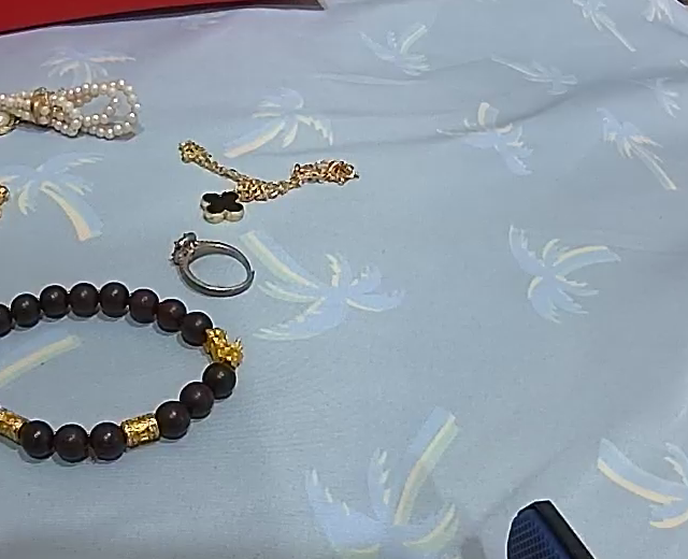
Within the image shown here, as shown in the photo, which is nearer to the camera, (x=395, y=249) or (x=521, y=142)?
(x=395, y=249)

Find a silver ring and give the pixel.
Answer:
(217,264)

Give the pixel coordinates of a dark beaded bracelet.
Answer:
[91, 372]

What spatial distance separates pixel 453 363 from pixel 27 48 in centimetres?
24.9

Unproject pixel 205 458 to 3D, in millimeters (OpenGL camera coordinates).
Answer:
(-30, -40, -143)

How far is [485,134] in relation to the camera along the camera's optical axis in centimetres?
27.2

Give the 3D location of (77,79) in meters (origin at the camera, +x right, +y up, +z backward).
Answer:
(-0.114, 0.090, -0.266)

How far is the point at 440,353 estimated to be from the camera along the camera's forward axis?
0.591 feet

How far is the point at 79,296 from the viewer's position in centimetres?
16.5

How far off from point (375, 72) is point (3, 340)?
0.216 m

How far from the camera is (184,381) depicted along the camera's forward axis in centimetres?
15.8

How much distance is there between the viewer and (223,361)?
160mm

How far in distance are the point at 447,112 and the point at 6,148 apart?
0.605 feet

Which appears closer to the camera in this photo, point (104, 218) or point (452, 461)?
point (452, 461)

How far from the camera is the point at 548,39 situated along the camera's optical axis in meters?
0.376

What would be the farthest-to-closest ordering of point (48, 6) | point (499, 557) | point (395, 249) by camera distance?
point (48, 6), point (395, 249), point (499, 557)

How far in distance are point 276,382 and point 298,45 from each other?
20.7 cm

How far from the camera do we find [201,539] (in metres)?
0.128

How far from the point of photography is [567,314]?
0.201 m
